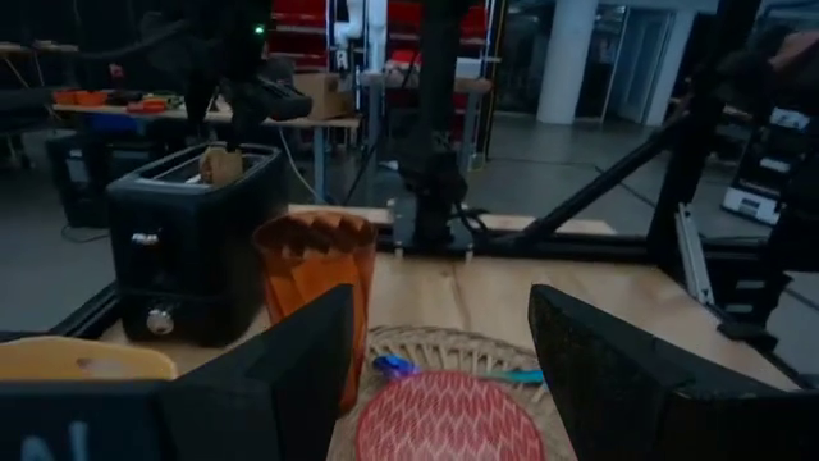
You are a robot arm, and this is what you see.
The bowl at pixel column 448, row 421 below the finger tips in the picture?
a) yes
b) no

a)

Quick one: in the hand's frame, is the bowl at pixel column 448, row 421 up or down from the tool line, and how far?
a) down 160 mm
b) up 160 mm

a)

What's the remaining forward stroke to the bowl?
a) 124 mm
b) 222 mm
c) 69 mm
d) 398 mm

a)

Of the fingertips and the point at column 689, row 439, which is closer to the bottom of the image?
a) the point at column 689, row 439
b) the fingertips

a)

